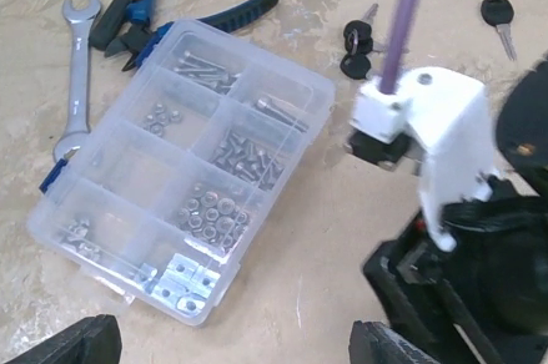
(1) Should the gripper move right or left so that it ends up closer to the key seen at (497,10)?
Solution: Right
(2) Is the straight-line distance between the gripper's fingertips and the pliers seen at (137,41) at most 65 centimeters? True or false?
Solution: True
